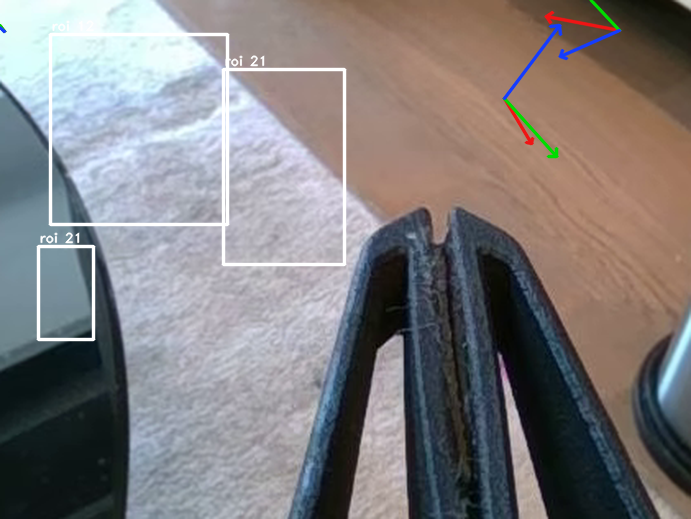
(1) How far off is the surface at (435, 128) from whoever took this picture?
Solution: 1.33 m
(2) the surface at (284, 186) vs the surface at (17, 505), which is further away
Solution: the surface at (284, 186)
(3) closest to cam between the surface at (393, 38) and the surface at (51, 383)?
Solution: the surface at (51, 383)
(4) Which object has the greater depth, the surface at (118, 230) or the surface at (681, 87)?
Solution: the surface at (681, 87)
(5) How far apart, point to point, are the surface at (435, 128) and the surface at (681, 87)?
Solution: 0.35 m
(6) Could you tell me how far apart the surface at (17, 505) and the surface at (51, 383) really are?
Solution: 0.06 m
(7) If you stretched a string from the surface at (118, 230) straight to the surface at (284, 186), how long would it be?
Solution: 0.19 m
